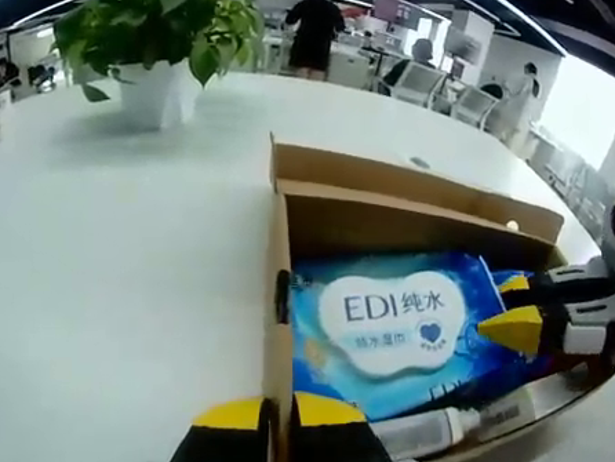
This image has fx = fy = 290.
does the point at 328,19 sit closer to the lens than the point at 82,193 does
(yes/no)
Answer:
No
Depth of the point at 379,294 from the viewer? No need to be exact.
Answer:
19 cm
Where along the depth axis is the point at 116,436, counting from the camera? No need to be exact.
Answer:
12 cm
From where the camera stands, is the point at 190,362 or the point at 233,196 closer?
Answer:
The point at 190,362
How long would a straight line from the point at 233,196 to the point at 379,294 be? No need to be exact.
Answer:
20 cm
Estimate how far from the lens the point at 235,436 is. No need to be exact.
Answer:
7 cm
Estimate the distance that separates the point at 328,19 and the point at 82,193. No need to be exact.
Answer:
264 cm
